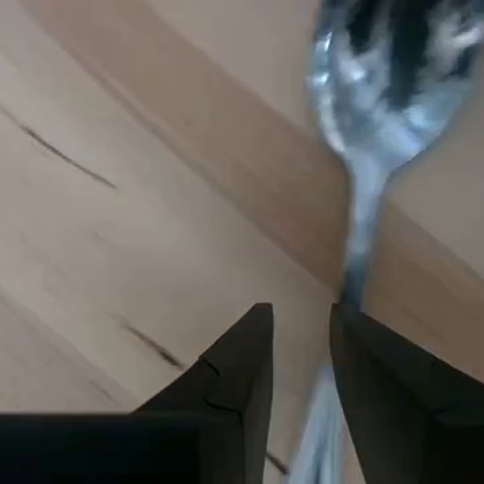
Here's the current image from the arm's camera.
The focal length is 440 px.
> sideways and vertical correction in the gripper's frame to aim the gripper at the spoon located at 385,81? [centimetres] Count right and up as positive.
[2.2, 5.6]
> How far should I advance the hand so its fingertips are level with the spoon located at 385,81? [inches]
0.9
